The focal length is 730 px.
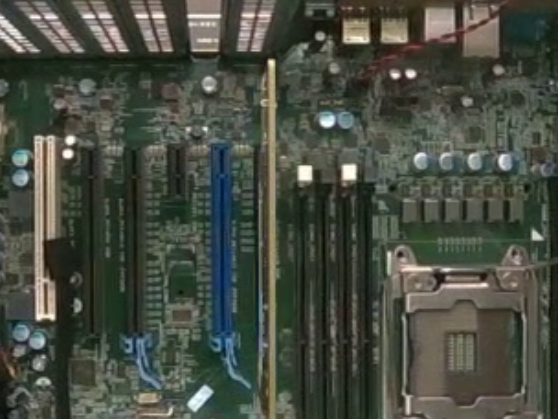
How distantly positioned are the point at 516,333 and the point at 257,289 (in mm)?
128

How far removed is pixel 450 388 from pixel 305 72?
6.59 inches

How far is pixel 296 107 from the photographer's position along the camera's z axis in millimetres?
351

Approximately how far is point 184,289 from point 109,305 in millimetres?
37

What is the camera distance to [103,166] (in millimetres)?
342

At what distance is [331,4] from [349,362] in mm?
167

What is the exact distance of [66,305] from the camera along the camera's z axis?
0.330 m

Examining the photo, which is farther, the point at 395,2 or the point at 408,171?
the point at 408,171

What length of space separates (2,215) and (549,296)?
0.267 meters

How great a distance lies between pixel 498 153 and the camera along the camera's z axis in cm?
35.9

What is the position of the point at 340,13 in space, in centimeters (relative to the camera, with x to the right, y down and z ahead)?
(2.8, -9.0, 33.5)

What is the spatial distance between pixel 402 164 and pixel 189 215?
0.347 ft

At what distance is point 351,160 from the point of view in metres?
0.347

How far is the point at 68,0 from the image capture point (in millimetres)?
247

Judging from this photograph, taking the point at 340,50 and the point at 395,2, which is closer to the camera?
the point at 395,2

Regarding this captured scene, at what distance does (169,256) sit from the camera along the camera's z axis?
345 millimetres

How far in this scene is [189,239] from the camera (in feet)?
1.134

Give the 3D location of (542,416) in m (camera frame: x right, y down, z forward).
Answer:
(0.128, 0.101, 0.360)

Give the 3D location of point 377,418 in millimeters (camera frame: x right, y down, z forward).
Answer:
(47, 100, 352)

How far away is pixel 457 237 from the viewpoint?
35.7cm
